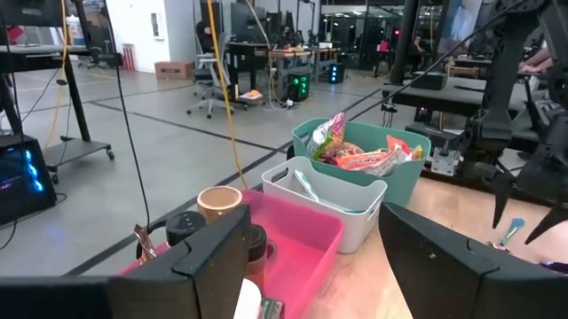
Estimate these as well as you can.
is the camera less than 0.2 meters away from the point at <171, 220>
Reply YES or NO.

NO

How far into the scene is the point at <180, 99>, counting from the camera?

4.8 meters

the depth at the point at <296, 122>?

3.9 meters

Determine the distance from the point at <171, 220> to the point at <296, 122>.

3.7 meters

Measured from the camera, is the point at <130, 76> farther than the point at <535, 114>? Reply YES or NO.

YES

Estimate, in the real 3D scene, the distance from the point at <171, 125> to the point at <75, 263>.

2.3 meters

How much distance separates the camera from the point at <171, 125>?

3.6 meters

